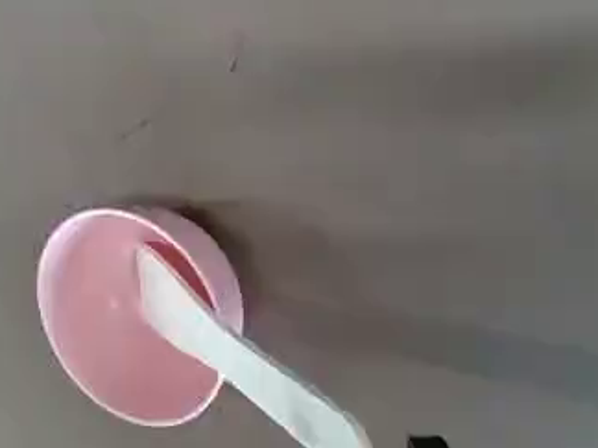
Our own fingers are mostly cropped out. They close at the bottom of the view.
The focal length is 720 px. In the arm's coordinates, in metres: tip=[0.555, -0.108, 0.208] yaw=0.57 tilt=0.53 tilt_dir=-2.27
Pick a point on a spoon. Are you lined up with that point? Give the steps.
Spoon: at (259, 375)
Spot straight below the gripper: (442, 206)
Error right in the image ≈ -0.055 m
Error up in the image ≈ -0.062 m
Image right, in the arm's axes = (cos(yaw), sin(yaw)) = (cos(0.57), sin(0.57)) = (0.842, 0.540)
Image up, in the arm's axes = (-sin(yaw), cos(yaw)) = (-0.540, 0.842)
Move = error right * image right + error up * image up = -0.055 * (0.842, 0.540) + (-0.062) * (-0.540, 0.842) = (-0.013, -0.082) m
Goal = tip + move = (0.555, -0.108) + (-0.013, -0.082) = (0.542, -0.190) m
Length of the move = sqrt((-0.013)^2 + (-0.082)^2) = 0.083 m
Lined up (within 0.02 m)? 0.083 >= 0.02, so no
